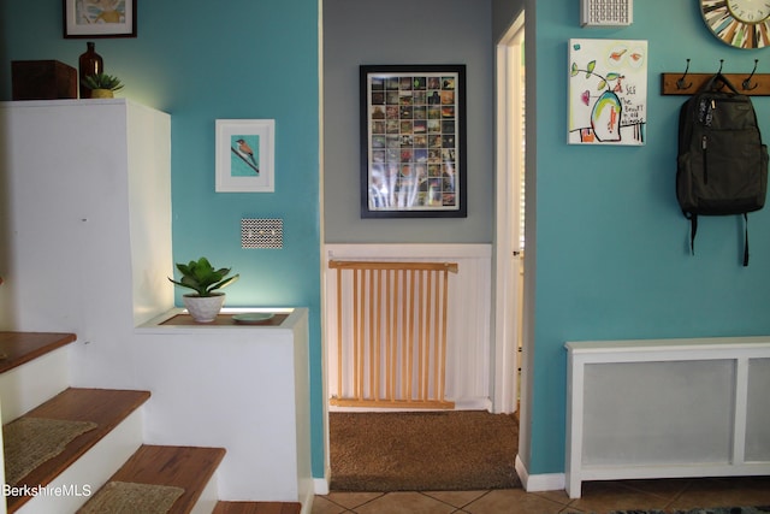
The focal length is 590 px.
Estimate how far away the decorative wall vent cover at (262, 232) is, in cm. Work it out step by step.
Endpoints: (240, 233), (283, 233)
Real span ≈ 17.6 cm
Apparent span = 283 − 240 = 43 px
Depth = focal length × real span ÷ apparent span = 590 × 17.6 ÷ 43 = 241.5 cm
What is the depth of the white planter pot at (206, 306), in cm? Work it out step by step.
Endpoints: (182, 300), (224, 300)
Real span ≈ 15.5 cm
Apparent span = 224 − 182 = 42 px
Depth = focal length × real span ÷ apparent span = 590 × 15.5 ÷ 42 = 217.7 cm
